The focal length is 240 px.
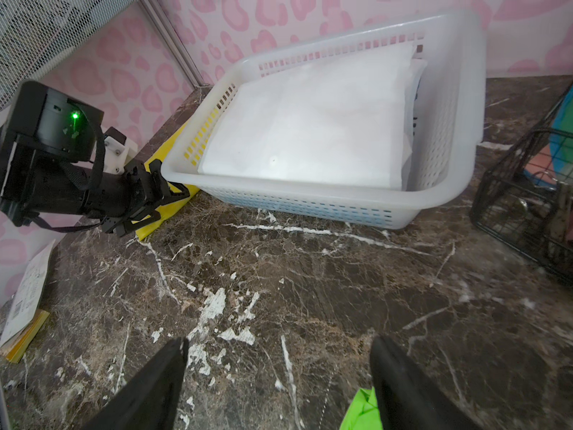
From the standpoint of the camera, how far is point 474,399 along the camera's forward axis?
195 mm

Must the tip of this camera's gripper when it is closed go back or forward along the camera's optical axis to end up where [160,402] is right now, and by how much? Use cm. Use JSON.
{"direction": "back", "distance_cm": 2.1}

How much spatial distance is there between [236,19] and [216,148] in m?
0.362

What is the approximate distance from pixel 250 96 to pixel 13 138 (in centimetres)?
28.2

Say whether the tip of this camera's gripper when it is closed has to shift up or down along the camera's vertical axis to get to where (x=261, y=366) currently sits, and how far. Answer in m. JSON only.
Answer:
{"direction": "down", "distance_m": 0.100}

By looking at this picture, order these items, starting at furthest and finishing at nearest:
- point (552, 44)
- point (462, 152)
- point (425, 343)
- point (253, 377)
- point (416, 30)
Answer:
point (552, 44) → point (416, 30) → point (253, 377) → point (425, 343) → point (462, 152)

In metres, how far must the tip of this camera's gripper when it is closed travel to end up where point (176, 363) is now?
0.036

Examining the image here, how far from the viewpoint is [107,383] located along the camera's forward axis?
30.2cm

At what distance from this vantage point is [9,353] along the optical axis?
1.216ft

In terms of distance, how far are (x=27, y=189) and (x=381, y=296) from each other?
36.9 cm

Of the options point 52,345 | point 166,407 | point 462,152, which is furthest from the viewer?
point 52,345

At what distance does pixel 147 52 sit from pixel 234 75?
1.241 feet

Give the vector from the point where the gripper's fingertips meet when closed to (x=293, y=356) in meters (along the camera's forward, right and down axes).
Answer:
(0.155, 0.011, 0.086)

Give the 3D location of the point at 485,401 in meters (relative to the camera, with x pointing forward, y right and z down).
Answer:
(0.193, 0.152, 0.133)

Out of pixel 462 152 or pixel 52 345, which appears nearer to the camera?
pixel 462 152

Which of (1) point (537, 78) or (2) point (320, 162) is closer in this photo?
(2) point (320, 162)

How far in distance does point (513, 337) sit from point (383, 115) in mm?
216

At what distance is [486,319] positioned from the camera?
21.8 cm

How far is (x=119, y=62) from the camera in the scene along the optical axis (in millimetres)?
579

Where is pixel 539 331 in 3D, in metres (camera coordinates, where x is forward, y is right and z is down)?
(0.204, 0.201, 0.087)

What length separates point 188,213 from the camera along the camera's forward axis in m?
0.425

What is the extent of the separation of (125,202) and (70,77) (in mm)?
427

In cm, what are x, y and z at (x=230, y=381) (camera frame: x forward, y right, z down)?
(25.6, -6.2, 16.8)

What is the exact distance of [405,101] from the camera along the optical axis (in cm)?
27.2

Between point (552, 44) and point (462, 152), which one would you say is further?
point (552, 44)

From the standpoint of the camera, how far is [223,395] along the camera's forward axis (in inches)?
9.92

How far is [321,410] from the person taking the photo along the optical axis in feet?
0.722
